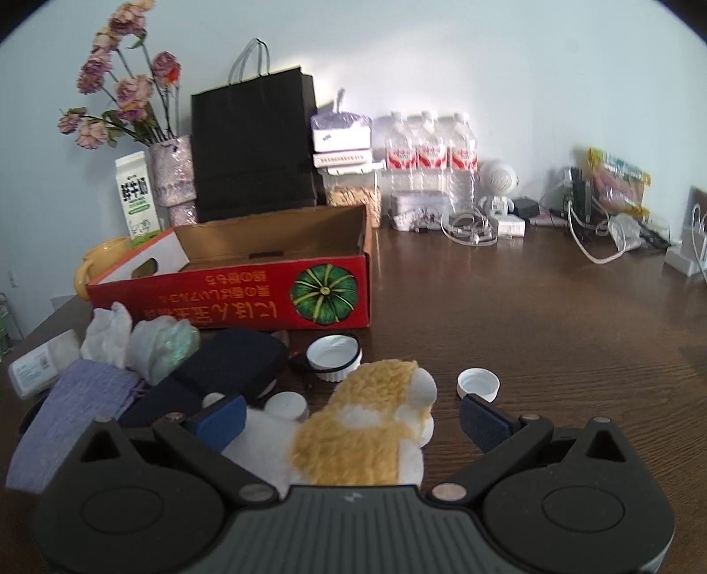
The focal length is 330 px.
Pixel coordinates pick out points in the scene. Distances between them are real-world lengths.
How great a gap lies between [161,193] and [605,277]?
0.836 meters

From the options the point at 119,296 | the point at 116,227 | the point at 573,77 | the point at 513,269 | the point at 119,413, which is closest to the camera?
the point at 119,413

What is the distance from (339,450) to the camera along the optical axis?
122 millimetres

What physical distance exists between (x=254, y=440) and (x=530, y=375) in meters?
0.204

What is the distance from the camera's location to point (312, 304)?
28.9cm

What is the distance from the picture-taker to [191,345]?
23.7 centimetres

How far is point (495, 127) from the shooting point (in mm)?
571

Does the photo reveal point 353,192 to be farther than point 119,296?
Yes

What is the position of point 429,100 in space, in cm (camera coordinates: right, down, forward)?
(15.6, -45.4, 56.0)

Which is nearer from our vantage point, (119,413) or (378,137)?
(119,413)

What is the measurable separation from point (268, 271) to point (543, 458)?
0.248 m

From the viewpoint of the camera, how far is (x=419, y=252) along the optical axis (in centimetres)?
47.4

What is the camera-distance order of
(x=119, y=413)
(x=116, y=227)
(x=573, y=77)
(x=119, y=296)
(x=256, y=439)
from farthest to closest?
(x=116, y=227), (x=573, y=77), (x=119, y=296), (x=119, y=413), (x=256, y=439)

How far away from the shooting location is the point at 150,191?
1.858ft

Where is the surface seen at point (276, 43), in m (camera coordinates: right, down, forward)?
(-0.167, -0.595, 0.510)

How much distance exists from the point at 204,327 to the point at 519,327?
311mm

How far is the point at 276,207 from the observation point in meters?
0.600

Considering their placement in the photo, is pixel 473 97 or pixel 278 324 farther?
pixel 473 97

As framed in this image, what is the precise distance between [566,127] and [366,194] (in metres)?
0.507

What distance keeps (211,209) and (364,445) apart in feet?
2.106

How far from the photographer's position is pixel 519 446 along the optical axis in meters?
0.070

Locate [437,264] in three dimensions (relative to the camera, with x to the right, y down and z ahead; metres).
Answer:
(0.112, -0.073, 0.429)

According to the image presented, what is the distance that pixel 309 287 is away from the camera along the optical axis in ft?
0.920
